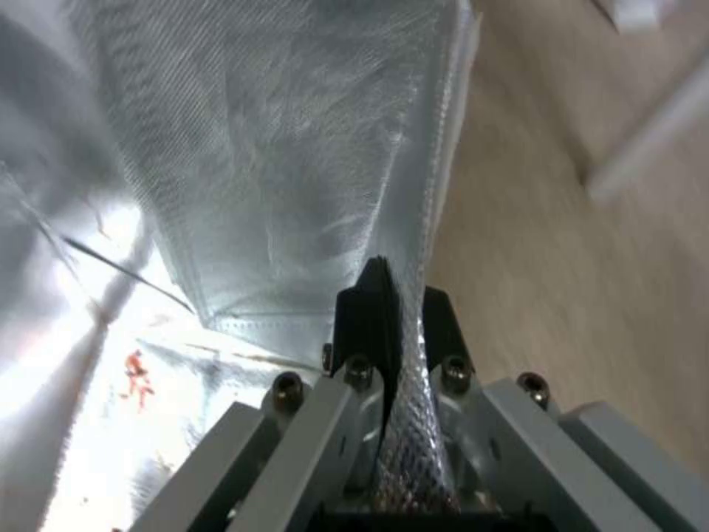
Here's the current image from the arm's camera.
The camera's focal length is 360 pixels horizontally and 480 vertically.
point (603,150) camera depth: 66 cm
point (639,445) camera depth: 7 cm
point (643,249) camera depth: 56 cm
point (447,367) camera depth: 9 cm
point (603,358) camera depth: 44 cm
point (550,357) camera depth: 42 cm
